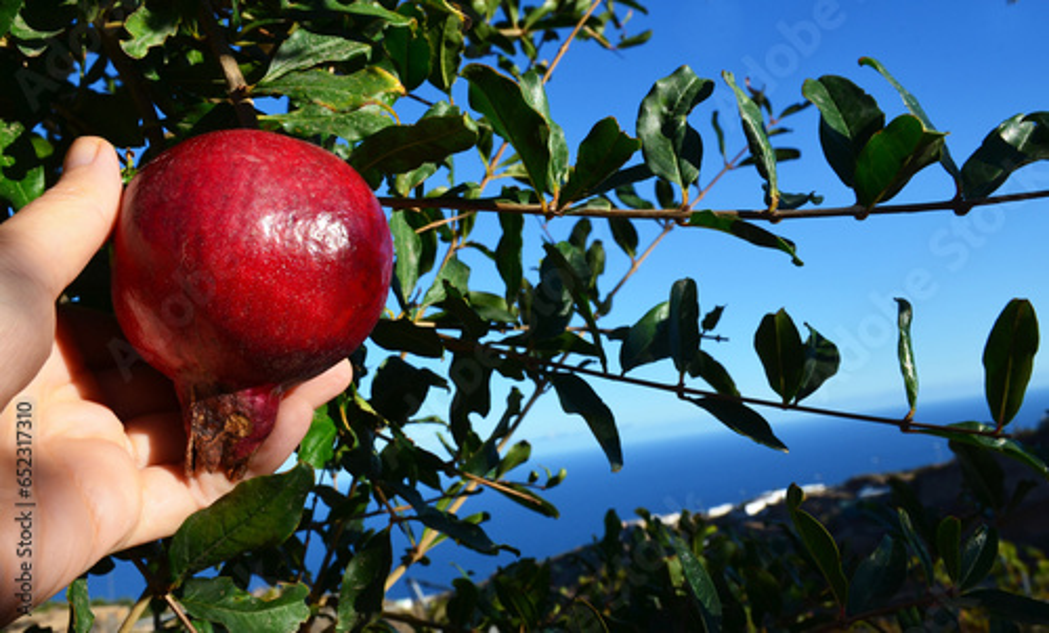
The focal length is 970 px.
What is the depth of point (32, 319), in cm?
29.5
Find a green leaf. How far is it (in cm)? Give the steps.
Location: (240, 520)
Endpoints: (168, 562), (311, 478)
Size in pixels = sqrt((311 - 168)^2 + (562 - 478)^2) = 166 px
Real size ≈ 5.6 cm
Distance from the camera = focal length * real size / size in pixels = 970 * 5.6 / 166 = 32.7 cm
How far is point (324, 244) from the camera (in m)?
0.28
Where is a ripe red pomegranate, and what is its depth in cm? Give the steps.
Location: (244, 277)
Endpoints: (206, 470), (277, 135)
Size in pixels = sqrt((277 - 206)^2 + (470 - 135)^2) = 342 px
Real size ≈ 9.9 cm
Distance from the camera = focal length * real size / size in pixels = 970 * 9.9 / 342 = 28.1 cm
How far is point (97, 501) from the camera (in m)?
0.31
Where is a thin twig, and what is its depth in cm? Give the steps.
Location: (747, 401)
Endpoints: (445, 346), (1003, 434)
Size in pixels = sqrt((1003 - 445)^2 + (434 - 346)^2) = 565 px
Real size ≈ 19.3 cm
Distance from the camera = focal length * real size / size in pixels = 970 * 19.3 / 565 = 33.1 cm
